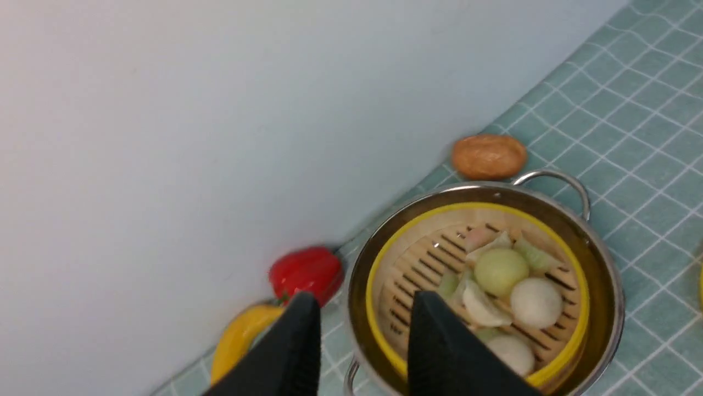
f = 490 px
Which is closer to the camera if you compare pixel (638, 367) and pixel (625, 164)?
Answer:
pixel (638, 367)
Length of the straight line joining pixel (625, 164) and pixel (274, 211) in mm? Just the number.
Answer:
423
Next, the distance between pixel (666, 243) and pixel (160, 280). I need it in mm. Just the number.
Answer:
533
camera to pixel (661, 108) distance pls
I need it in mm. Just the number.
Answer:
635
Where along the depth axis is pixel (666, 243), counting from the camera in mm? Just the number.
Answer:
526
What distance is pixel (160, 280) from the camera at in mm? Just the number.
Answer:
518
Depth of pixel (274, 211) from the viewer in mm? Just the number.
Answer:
542
